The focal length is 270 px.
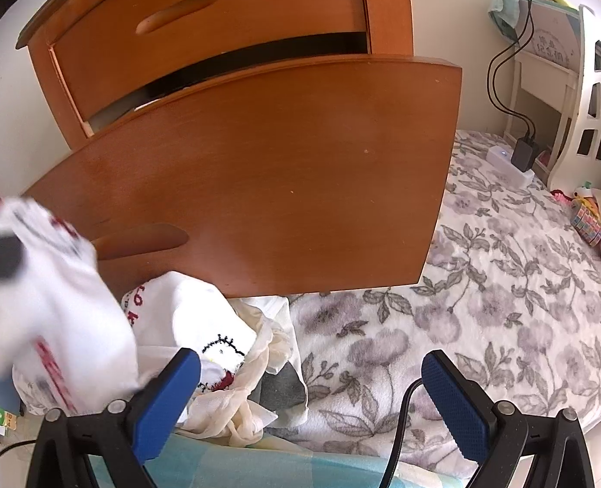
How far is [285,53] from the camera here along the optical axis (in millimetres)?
322

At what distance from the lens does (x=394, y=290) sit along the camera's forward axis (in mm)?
311

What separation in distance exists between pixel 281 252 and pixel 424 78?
11.9 cm

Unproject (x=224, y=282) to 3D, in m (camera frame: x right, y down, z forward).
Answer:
(-0.054, 0.026, 0.181)

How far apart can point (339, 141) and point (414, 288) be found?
0.257m

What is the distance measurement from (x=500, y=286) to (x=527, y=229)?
6.15 inches

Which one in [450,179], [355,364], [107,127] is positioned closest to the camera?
[107,127]

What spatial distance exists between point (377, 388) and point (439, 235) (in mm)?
241

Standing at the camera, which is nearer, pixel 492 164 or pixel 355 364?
pixel 355 364

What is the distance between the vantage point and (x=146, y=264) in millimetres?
169

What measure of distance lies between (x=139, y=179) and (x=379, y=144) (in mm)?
117

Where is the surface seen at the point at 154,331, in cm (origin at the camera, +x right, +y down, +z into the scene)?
(-10.1, 5.7, 15.5)

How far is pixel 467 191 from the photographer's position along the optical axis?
0.411m

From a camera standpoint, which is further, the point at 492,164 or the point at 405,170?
the point at 492,164

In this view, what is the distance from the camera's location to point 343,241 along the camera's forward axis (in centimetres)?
14.9

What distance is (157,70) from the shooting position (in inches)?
9.12

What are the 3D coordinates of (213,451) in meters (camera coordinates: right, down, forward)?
(-0.057, 0.129, 0.123)

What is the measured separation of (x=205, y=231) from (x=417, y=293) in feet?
0.861

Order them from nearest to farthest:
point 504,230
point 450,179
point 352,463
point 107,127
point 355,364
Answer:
point 107,127, point 352,463, point 355,364, point 504,230, point 450,179

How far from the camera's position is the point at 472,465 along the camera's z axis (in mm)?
151

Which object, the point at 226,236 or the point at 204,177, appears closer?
the point at 204,177

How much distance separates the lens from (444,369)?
0.083 metres

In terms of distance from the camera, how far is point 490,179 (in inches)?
16.80
